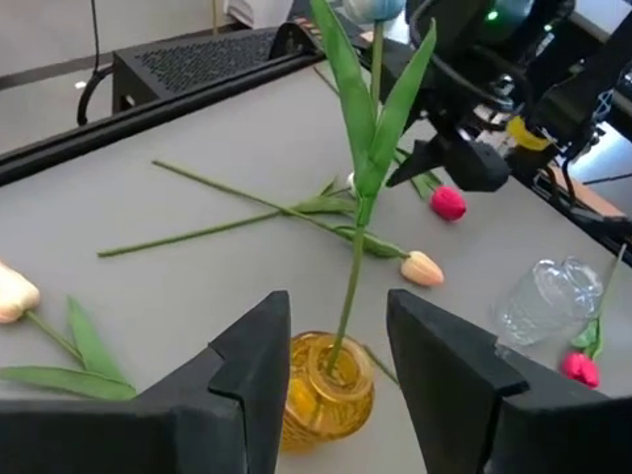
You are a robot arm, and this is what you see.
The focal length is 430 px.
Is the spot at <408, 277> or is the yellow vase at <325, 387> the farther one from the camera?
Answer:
spot at <408, 277>
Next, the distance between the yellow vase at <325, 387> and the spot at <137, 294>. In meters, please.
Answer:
0.182
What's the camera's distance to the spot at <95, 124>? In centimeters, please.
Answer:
42.1
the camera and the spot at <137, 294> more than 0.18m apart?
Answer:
Yes
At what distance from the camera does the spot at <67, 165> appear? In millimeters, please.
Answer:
394
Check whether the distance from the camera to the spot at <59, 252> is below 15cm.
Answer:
No
